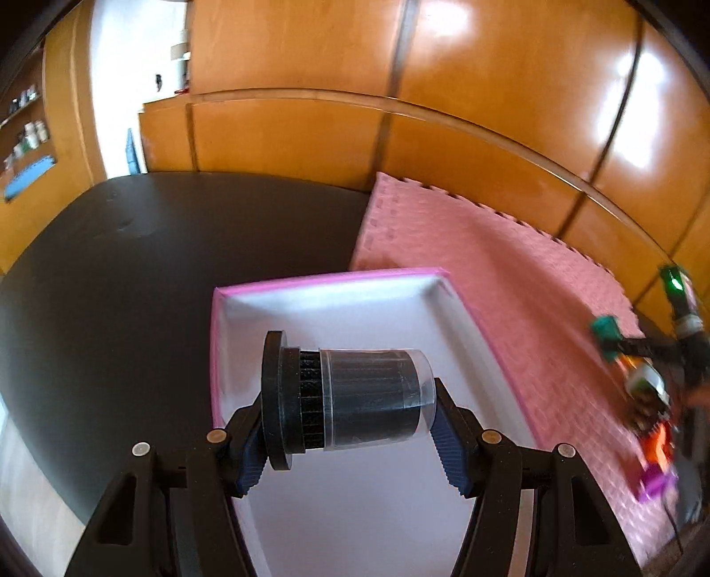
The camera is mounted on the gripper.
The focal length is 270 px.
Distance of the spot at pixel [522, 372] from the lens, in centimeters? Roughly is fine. Around 21cm.
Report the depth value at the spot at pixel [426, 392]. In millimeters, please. Roughly 98mm from the viewpoint.
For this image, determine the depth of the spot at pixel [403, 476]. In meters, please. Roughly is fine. Close to 0.14m.
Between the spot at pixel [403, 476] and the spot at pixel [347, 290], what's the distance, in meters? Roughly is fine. Roughly 0.14m in a straight line.
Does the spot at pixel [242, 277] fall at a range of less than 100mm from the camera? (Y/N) N
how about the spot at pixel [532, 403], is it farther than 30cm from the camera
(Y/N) N
